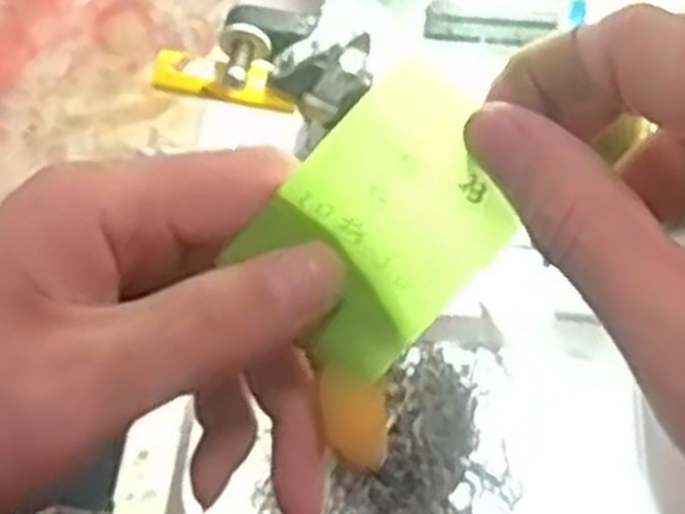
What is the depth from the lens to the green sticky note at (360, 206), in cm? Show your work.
Edge pixels: (420, 63), (230, 265)
Real size parallel to the image plane ≈ 6.6 cm
Size in pixels = √((420 − 230)² + (265 − 63)²) = 277 px
Focal length ≈ 1040 px
Depth = focal length × real size ÷ size in pixels = 1040 × 6.6 ÷ 277 = 24.8 cm
